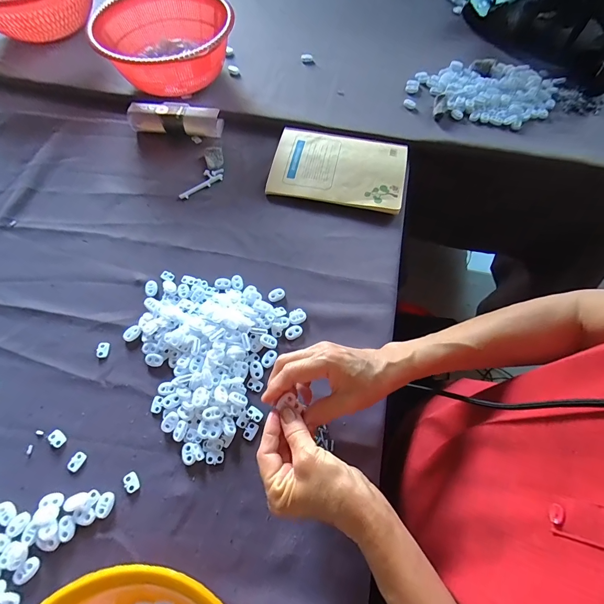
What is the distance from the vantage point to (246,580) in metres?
0.318

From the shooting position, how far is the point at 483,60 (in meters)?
0.630

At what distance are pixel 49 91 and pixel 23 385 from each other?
58.3 cm

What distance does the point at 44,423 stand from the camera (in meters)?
0.383

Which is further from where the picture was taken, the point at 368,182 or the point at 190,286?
the point at 368,182

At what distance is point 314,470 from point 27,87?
86.8 cm

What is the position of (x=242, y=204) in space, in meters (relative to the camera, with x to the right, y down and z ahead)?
(-0.093, -0.151, 0.520)

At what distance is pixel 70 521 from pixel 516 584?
1.306 feet

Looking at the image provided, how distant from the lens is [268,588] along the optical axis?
315 millimetres

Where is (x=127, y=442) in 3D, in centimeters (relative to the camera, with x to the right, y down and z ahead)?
(-19.5, 15.7, 37.4)

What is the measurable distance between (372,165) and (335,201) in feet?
0.283

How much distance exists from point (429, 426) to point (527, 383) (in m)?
0.116

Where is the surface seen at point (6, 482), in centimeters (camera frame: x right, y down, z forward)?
(-31.6, 19.4, 35.7)

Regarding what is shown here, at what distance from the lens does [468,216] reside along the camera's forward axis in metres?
0.648

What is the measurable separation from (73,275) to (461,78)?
737 mm

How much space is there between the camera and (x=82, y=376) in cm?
40.5

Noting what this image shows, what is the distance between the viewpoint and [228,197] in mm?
528

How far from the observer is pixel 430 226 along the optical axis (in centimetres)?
70.6

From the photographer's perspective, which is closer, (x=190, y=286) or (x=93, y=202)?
(x=190, y=286)

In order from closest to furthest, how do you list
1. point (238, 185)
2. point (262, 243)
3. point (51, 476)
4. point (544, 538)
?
point (544, 538) < point (51, 476) < point (262, 243) < point (238, 185)

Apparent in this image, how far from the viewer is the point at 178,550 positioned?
0.327m

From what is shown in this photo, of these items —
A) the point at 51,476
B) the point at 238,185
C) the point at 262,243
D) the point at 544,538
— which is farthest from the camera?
the point at 238,185

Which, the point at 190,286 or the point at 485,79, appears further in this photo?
the point at 485,79
